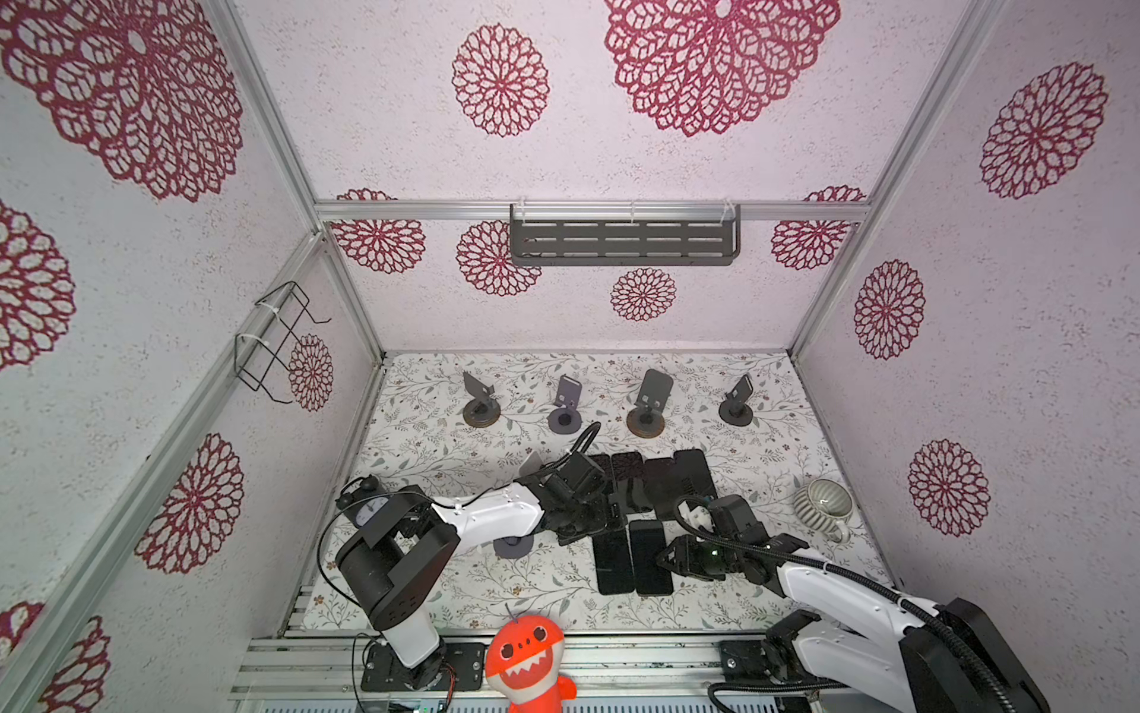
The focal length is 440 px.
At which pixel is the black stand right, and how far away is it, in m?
(734, 410), 1.072 m
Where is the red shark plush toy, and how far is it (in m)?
(521, 649), 0.693 m
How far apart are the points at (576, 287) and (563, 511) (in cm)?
64.1
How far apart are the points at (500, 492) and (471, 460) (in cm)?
44.1
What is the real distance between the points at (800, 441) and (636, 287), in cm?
54.8
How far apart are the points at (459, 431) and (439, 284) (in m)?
0.371
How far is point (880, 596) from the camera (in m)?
0.501
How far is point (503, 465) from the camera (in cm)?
101.4
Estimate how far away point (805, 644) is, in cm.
62.6
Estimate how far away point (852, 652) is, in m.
0.563
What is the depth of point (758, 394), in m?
1.151
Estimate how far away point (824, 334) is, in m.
1.177
